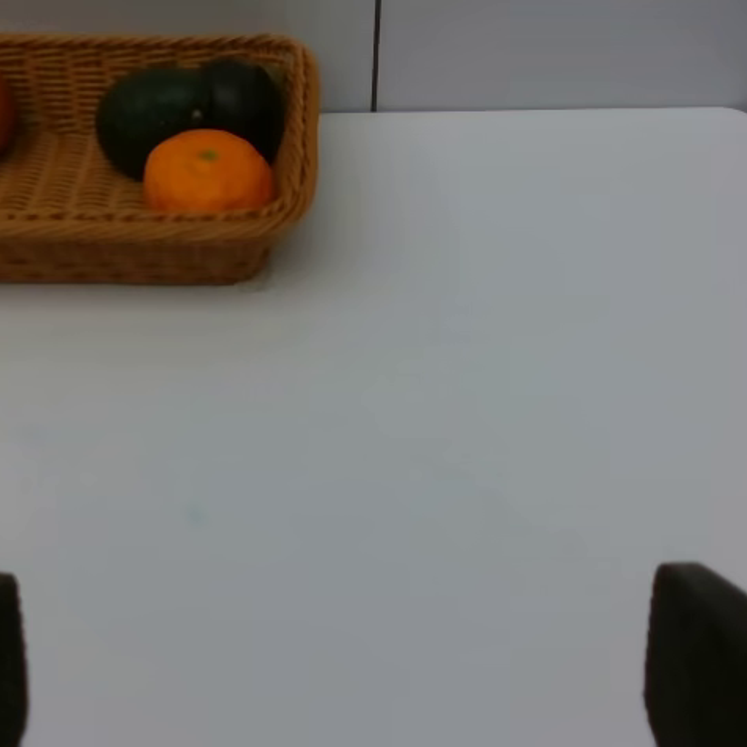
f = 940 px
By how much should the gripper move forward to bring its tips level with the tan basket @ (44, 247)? The tan basket @ (44, 247) is 0.409 m ahead.
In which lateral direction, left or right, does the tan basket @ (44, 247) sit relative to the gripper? I'd say left.
